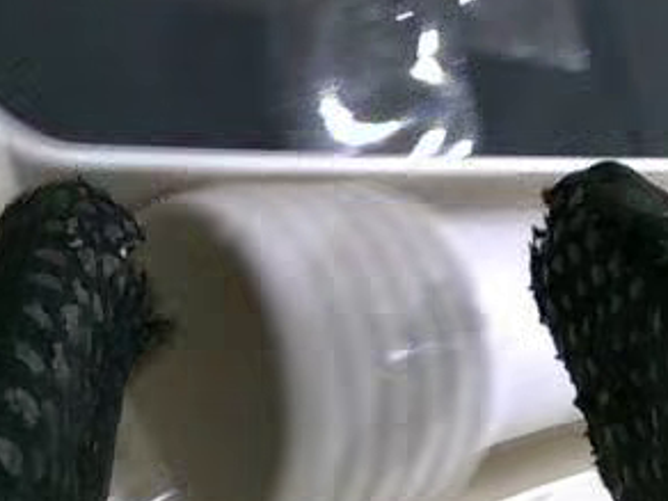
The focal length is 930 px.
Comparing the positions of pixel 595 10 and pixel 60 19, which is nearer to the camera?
pixel 60 19

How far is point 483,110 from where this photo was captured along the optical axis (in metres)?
0.231

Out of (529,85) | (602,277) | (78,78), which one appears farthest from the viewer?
(529,85)

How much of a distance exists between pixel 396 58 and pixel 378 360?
0.128m

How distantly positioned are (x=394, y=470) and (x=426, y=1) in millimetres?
150

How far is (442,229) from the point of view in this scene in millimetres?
117

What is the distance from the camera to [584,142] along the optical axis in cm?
25.4

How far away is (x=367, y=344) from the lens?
4.01 inches

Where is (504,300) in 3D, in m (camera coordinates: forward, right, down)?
(0.119, 0.021, 0.006)

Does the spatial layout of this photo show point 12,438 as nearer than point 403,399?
Yes

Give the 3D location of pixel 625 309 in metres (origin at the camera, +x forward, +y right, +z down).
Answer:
(0.085, 0.026, 0.005)

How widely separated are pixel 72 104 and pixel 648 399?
0.373 feet

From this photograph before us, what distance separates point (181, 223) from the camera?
102 mm

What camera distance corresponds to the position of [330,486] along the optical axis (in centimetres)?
10.2

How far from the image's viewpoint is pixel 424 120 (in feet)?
0.712

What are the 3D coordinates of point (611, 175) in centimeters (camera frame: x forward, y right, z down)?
(9.6, 2.8, -0.8)

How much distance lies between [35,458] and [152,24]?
12.5cm

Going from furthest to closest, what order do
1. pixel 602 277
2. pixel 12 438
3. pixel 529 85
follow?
1. pixel 529 85
2. pixel 602 277
3. pixel 12 438

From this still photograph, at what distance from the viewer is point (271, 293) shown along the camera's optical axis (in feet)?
0.318

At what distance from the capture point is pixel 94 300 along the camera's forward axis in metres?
0.082

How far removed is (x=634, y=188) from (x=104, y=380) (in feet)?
0.178

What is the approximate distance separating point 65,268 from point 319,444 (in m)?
0.034

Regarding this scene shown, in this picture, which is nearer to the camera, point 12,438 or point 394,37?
point 12,438
